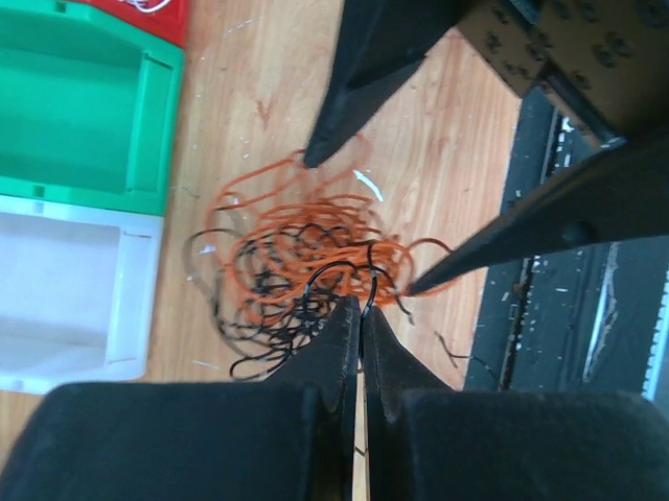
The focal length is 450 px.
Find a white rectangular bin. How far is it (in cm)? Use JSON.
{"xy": [33, 270], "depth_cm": 34.9}
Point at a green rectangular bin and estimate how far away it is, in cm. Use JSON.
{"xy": [46, 82], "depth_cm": 34.2}
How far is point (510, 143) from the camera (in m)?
0.372
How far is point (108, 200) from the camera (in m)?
0.293
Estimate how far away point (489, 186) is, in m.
0.373
